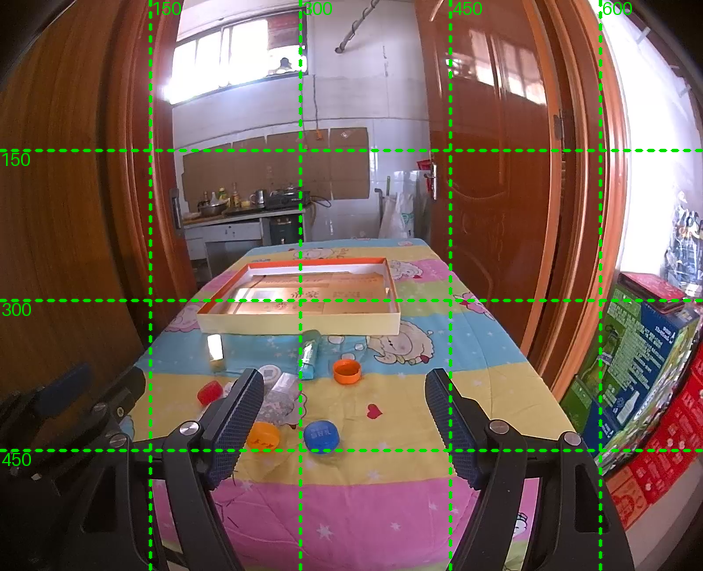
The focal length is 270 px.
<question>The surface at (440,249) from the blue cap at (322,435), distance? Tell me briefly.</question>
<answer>As the crow flies, the surface at (440,249) to the blue cap at (322,435) is 117.0 cm.</answer>
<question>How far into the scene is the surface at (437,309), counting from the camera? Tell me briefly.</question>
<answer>In camera coordinates, the surface at (437,309) has a depth of 41.5 cm.</answer>
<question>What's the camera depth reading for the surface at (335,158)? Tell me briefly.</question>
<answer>In camera coordinates, the surface at (335,158) has a depth of 214.5 cm.</answer>
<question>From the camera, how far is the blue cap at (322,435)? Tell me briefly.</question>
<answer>In this image, the depth of the blue cap at (322,435) is roughly 20.4 cm.</answer>
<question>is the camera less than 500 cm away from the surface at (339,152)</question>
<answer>Yes</answer>
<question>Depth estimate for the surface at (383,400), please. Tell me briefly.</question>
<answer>From the lens, the surface at (383,400) is about 25.6 cm away.</answer>
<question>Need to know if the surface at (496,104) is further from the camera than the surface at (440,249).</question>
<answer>No</answer>
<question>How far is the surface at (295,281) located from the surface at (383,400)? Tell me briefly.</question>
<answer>Going straight from the surface at (295,281) to the surface at (383,400) covers 33.8 cm.</answer>
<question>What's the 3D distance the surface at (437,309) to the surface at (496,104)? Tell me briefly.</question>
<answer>Measured point to point, the surface at (437,309) and the surface at (496,104) are 66.9 cm apart.</answer>
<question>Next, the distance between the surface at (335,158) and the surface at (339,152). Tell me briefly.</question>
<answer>The surface at (335,158) and the surface at (339,152) are 7.4 cm apart.</answer>
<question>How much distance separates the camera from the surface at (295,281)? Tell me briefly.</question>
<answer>Measured from the camera, the surface at (295,281) is 53.1 cm away.</answer>
